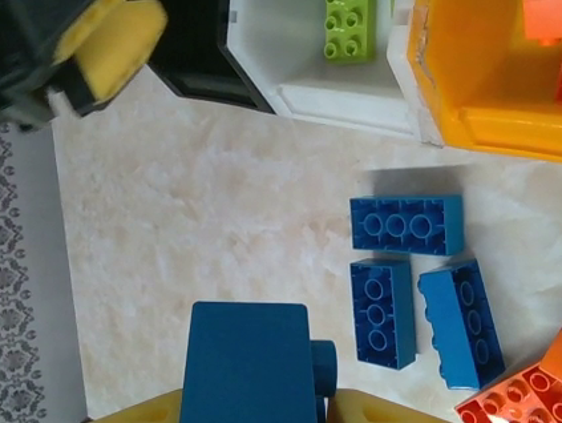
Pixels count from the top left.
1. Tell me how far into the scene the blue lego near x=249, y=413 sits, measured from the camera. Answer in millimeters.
About 76 millimeters.
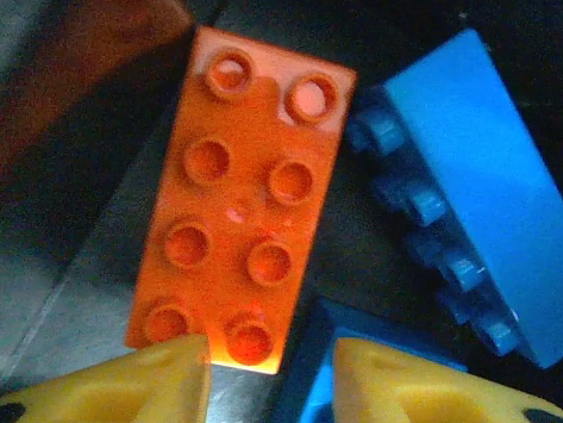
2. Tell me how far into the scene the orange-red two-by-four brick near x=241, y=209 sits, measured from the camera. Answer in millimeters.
About 95 millimeters.
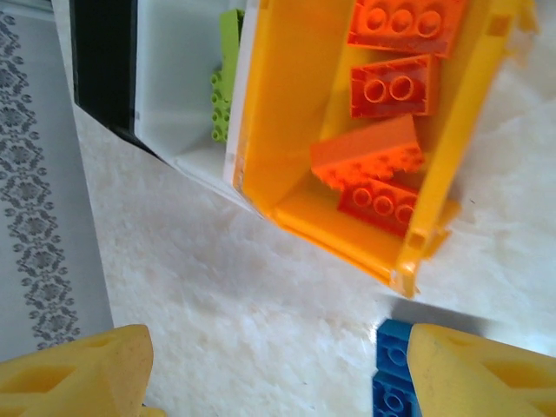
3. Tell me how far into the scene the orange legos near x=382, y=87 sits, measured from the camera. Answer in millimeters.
About 209 millimeters.
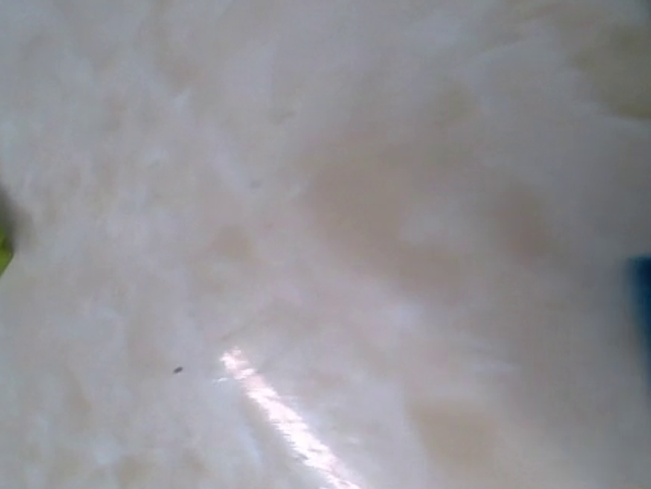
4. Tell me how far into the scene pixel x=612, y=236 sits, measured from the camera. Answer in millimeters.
About 163 millimeters.
